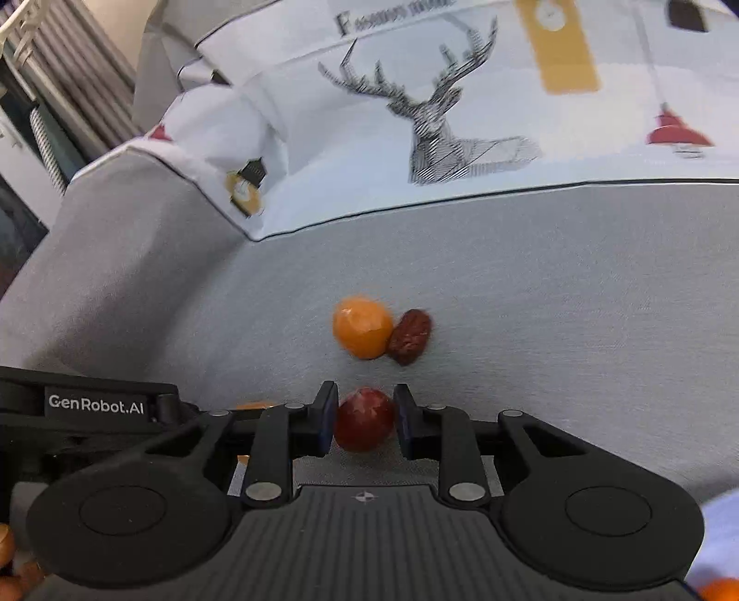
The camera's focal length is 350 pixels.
Input: Please work out how wide the orange fruit located at (363, 324) is. Round it.
Output: 4 cm
Input: For the log: distance between the red fruit located at (365, 416) and the orange fruit located at (363, 324)? Round it.
Output: 7 cm
Input: The red fruit located at (365, 416) is how far from the camera? Round it.
Output: 13 cm
